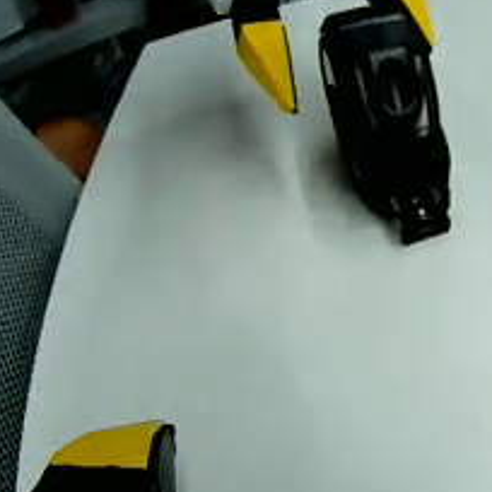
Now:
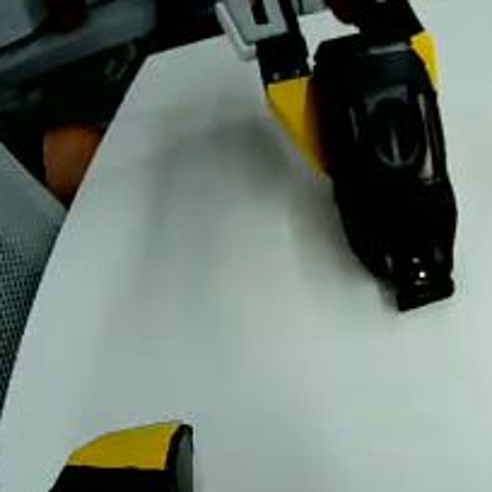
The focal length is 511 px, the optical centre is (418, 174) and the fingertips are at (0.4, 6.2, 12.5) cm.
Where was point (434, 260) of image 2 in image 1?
[432, 200]
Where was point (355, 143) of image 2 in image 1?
[362, 98]
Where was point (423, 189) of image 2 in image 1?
[419, 138]
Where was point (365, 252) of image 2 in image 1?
[370, 195]
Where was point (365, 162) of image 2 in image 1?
[371, 115]
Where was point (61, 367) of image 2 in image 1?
[90, 325]
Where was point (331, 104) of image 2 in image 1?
[340, 66]
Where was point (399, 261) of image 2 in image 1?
[400, 201]
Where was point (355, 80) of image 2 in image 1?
[359, 44]
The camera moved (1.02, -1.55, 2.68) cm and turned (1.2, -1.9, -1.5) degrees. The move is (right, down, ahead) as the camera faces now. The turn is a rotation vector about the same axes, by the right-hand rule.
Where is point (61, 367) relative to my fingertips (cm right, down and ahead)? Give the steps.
In image 1: (90, 325)
Lens distortion: too large to triangulate
Depth ~ 18.2 cm
Right of the camera ~ -16.5 cm
Down from the camera ~ 8.9 cm
Offset = (right, down, depth) - fingertips = (-16.5, 8.9, 18.2) - (0.4, 6.2, 12.5) = (-16.9, 2.7, 5.7) cm
Would the fingertips close on that exact spot? no
